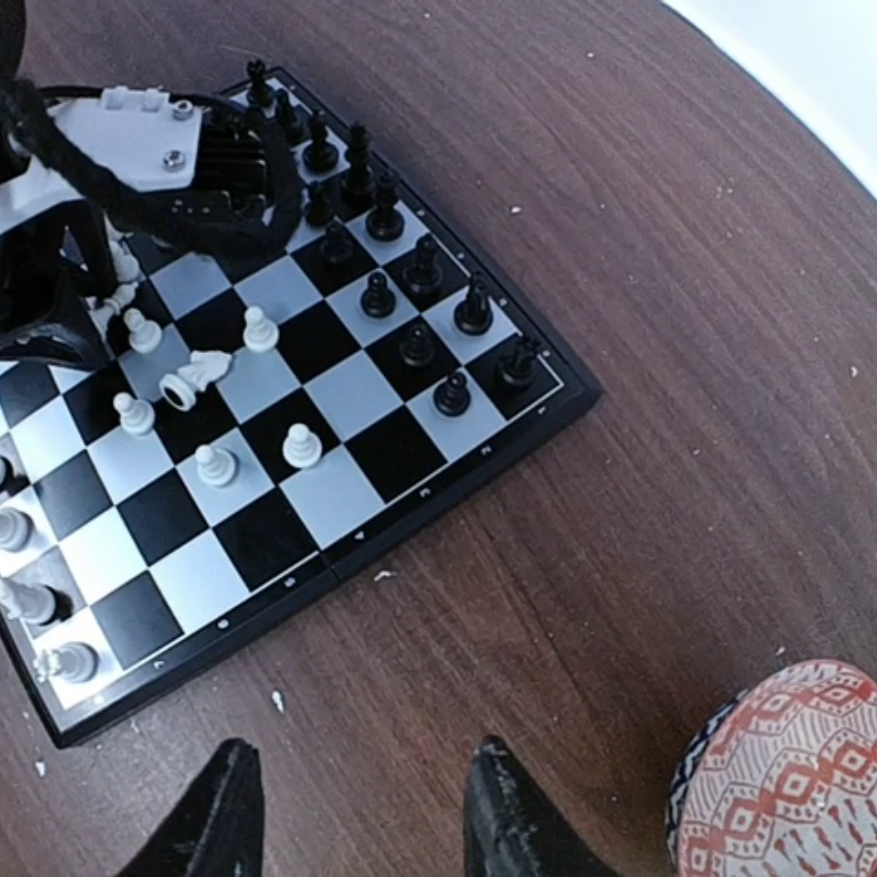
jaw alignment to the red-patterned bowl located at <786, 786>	19 cm to the right, 14 cm down
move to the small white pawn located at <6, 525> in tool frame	15 cm to the left, 4 cm down, 14 cm forward
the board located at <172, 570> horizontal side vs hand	Left
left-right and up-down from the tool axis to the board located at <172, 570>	7 cm to the left, 6 cm down
